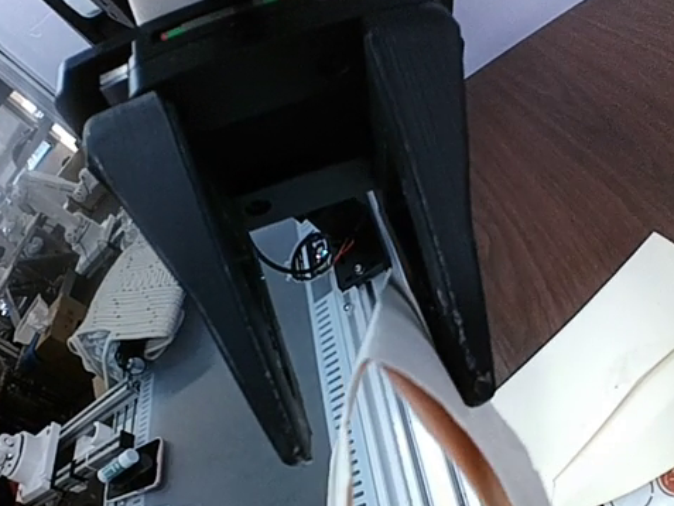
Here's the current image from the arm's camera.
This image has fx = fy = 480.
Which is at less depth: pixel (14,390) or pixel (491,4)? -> pixel (491,4)
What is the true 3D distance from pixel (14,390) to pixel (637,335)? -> 290.1 centimetres
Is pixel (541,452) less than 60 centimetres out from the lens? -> yes
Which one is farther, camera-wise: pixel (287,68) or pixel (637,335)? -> pixel (637,335)
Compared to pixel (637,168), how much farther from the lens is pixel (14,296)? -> 274.6 centimetres
